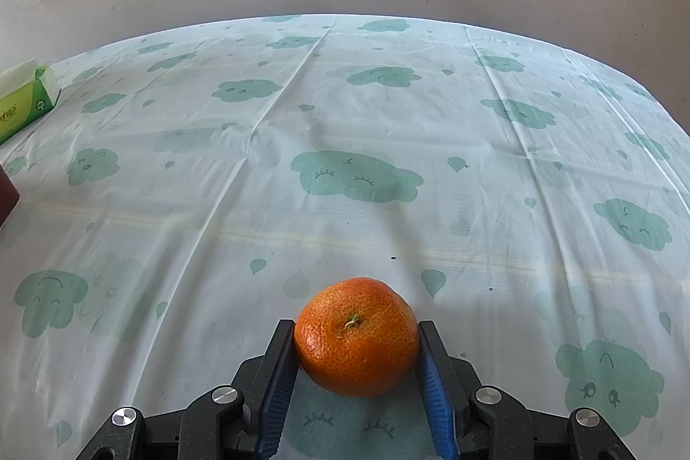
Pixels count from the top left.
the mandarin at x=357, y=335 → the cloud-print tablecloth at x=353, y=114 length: 0.179 metres
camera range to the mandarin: 0.097 metres
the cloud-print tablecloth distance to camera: 0.233 metres
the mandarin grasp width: 0.038 metres
